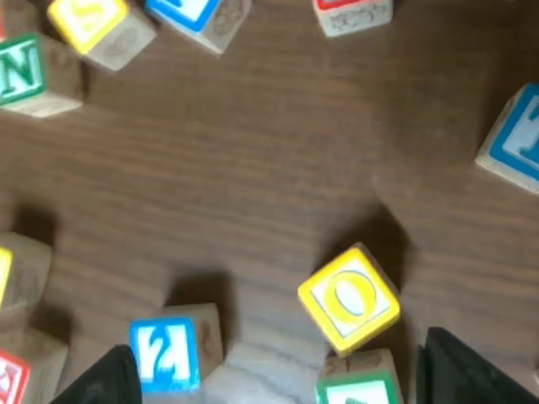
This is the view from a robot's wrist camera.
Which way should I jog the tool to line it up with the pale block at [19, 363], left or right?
The answer is left.

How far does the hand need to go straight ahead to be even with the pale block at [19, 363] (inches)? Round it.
Roughly 4 in ahead of the tips.

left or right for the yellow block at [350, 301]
Pretty sure it's right.

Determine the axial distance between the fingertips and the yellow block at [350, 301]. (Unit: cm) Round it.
8 cm more.

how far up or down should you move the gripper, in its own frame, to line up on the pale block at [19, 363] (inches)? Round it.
The gripper should go 4 in down.

